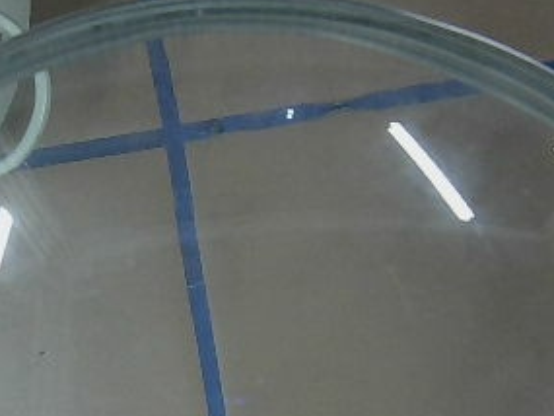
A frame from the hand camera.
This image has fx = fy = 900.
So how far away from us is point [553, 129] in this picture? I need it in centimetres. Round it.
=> The depth is 20 centimetres.
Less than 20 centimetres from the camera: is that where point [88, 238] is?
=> nope
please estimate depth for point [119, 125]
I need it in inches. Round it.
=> Roughly 19 inches.
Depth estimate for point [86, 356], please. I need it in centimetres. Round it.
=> The camera is 50 centimetres from point [86, 356].
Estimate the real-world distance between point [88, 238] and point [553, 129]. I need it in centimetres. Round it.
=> Just about 34 centimetres.
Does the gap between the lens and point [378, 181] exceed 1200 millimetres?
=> nope
